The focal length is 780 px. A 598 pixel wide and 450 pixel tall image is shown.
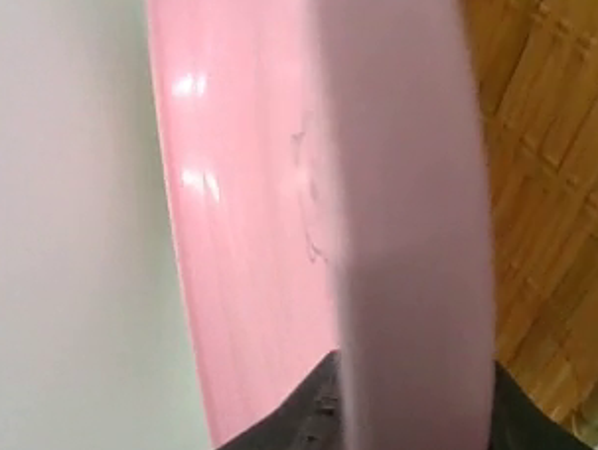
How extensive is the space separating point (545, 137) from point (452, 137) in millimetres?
103

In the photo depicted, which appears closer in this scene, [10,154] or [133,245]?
[10,154]

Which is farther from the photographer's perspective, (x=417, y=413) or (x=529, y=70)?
(x=529, y=70)

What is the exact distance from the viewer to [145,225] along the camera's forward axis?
27.3cm

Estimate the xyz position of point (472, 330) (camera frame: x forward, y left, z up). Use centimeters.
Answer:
(7.9, -1.8, -1.1)

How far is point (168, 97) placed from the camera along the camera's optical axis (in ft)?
0.754

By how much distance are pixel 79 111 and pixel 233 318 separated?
8.4cm

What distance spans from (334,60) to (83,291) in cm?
20.6

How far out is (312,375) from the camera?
12.5cm

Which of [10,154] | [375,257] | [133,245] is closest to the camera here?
[375,257]

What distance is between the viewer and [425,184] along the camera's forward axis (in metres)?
0.074

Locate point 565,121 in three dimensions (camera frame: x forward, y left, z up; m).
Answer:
(0.165, -0.059, 0.023)

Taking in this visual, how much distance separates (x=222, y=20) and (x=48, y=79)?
7.9cm

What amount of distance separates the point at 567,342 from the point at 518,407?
7.3 centimetres

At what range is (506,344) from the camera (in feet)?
0.598

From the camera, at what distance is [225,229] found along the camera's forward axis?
218 millimetres

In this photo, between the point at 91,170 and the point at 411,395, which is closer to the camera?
the point at 411,395

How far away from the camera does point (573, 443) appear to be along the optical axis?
91mm

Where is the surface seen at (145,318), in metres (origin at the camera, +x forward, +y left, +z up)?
(0.276, 0.052, -0.033)

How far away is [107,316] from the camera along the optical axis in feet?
0.876

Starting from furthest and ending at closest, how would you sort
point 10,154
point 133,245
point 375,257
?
point 133,245, point 10,154, point 375,257

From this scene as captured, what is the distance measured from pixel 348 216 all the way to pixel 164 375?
22.7cm

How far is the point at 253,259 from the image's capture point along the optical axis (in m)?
0.210
